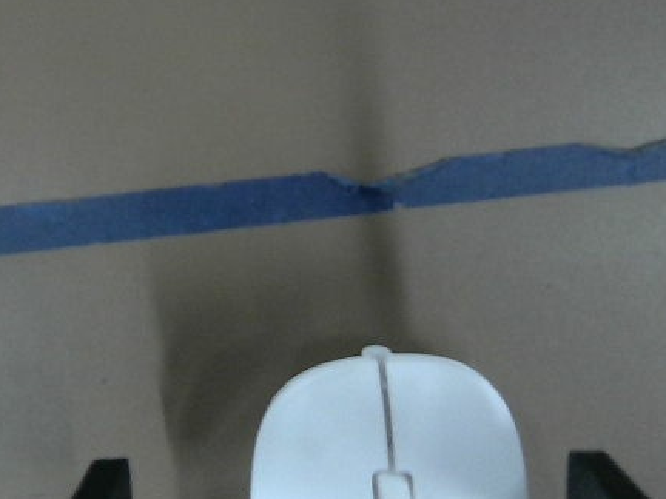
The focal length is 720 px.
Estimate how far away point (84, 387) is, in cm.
15.5
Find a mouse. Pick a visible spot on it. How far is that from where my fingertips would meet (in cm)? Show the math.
Where the fingertips would meet: pixel (344, 470), depth ≈ 16.0 cm
Mouse: pixel (389, 462), depth ≈ 14.2 cm
Ahead = object depth - fingertip depth = 14.2 - 16.0 = -1.8 cm
Right of the fingertips ≈ 0.8 cm
Down from the fingertips ≈ -0.8 cm
Total distance = √(ahead² + right² + down²) = √((-1.8)² + 0.8² + (-0.8)²) = 2.1 cm
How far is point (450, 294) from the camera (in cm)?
15.6
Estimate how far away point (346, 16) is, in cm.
14.1
